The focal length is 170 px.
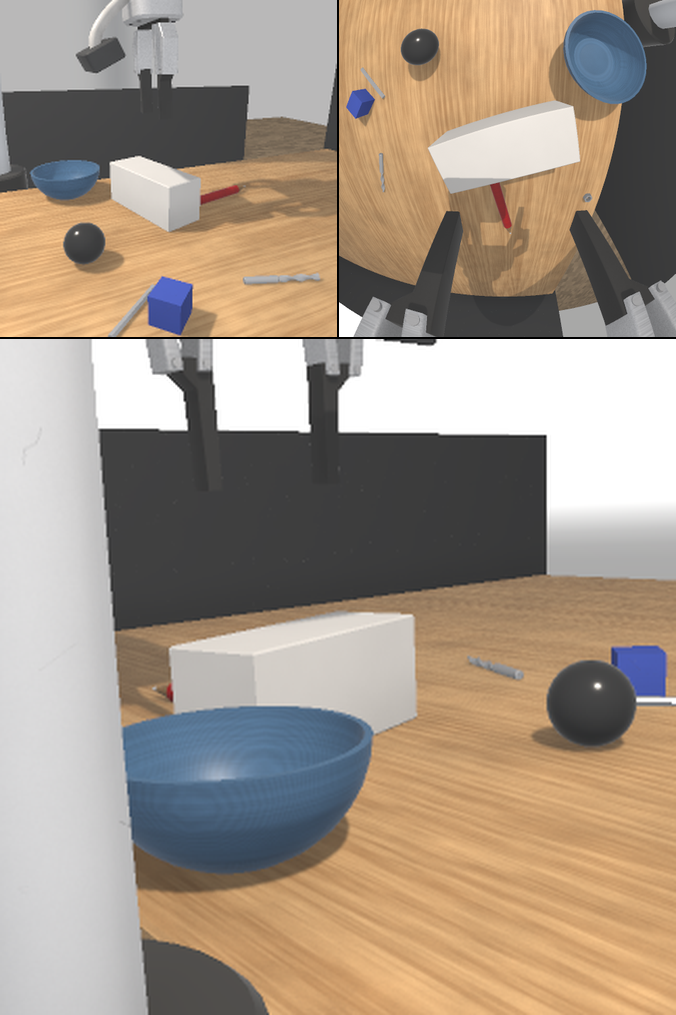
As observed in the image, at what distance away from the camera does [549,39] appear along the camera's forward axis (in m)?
0.146

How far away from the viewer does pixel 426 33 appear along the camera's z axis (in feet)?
0.370

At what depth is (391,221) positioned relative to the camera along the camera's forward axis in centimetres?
27.9

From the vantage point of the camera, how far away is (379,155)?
8.00 inches

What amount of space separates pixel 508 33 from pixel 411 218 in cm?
33.0

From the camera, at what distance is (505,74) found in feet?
0.547

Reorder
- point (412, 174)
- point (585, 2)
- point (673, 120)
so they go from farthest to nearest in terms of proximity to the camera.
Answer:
point (673, 120) > point (412, 174) > point (585, 2)

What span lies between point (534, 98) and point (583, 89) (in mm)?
61

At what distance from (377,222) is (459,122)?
0.306 meters

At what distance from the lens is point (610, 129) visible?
0.195 m

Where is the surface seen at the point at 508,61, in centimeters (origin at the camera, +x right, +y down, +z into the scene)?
(0.0, -11.9, 16.0)

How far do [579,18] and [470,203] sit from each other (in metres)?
0.274

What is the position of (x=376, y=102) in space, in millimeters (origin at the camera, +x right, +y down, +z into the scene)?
(-184, -93, 172)

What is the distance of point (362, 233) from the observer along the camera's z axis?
313 mm

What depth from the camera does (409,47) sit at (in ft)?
0.369

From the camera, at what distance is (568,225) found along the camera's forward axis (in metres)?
0.278

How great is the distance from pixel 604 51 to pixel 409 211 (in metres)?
0.386

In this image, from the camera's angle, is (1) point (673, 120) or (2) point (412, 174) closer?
(2) point (412, 174)

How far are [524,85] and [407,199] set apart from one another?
0.253 meters

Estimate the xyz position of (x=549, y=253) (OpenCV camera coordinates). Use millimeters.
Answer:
(89, 182, 318)

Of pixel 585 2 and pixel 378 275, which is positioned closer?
pixel 585 2

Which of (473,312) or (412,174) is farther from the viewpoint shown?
(473,312)

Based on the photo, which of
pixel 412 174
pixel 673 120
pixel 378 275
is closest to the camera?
pixel 412 174
